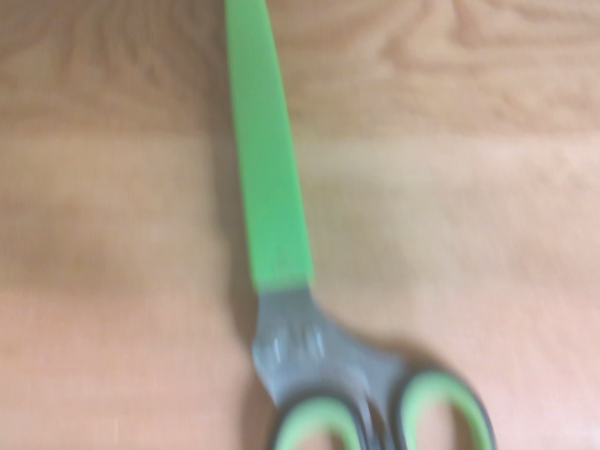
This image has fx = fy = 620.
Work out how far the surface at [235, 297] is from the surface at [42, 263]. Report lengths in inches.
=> 2.4in.
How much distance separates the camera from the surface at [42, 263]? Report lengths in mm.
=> 193mm.
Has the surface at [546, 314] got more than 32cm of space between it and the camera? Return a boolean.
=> False
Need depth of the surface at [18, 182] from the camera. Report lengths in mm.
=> 194mm.
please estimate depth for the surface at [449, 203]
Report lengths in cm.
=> 19.5cm.
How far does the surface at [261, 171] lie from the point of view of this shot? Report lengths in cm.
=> 18.3cm.
